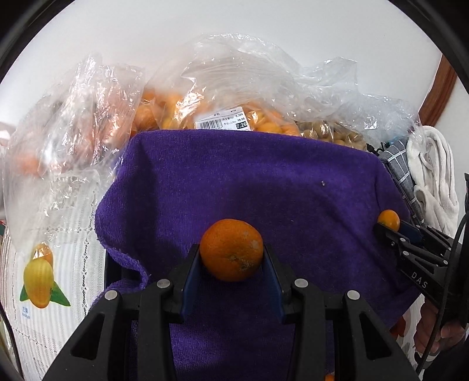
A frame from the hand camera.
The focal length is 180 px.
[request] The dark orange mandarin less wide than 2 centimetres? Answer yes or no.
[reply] No.
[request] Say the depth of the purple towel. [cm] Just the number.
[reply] 17.1
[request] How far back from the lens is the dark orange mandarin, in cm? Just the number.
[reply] 10.1
